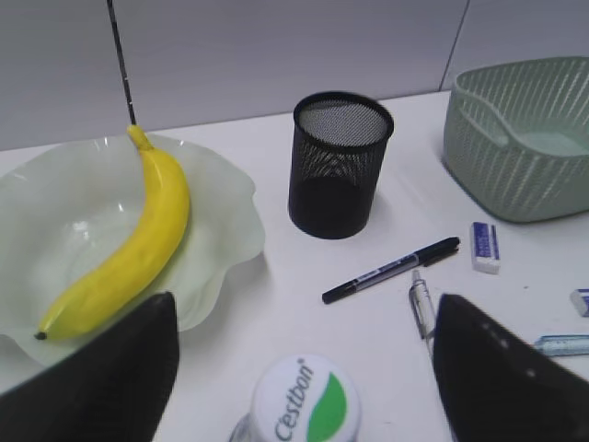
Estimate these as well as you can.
Which half of the picture would contain the basket at pixel (493, 117), left or right, after a flip that keeps the left and right edges where they are?
A: left
B: right
-> B: right
The plate at pixel (72, 202) would end up on which side, left or right, if the picture were turned through 360°?
A: left
B: right
-> A: left
Which way should the camera turn, right or left, for the basket at pixel (493, 117) to still be visible after whatever is at the centre of the current view has left the frame?
A: right
B: left
-> A: right
